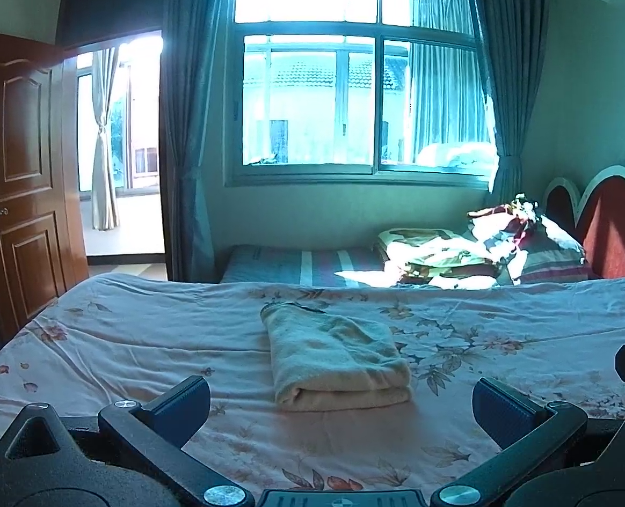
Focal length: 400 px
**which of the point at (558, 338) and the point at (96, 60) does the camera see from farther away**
The point at (96, 60)

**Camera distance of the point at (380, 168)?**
2452 mm

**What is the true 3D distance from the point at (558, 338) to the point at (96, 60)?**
4348 mm

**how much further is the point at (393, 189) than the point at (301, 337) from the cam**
1704 mm

